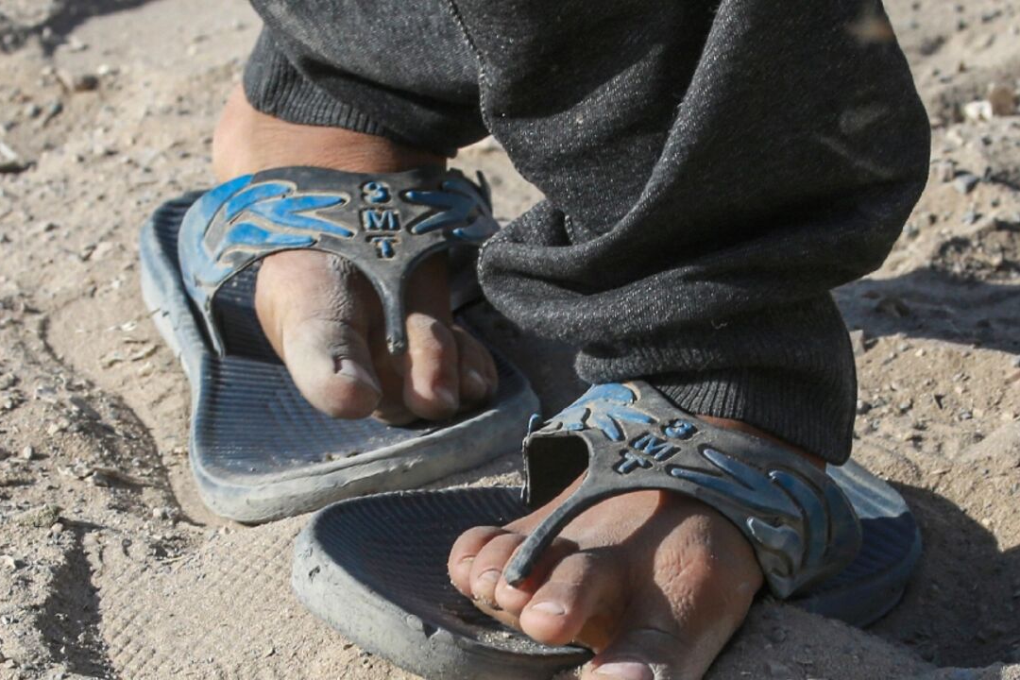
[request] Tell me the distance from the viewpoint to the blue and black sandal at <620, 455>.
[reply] ~32 inches
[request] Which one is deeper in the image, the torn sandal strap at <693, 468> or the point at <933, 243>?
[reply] the point at <933, 243>
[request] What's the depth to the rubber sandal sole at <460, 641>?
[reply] ~30 inches
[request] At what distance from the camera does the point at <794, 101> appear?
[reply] ~31 inches
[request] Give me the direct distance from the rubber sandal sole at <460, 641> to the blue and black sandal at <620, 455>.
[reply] ~4 inches
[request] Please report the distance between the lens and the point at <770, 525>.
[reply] ~32 inches
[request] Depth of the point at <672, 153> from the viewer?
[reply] ~31 inches
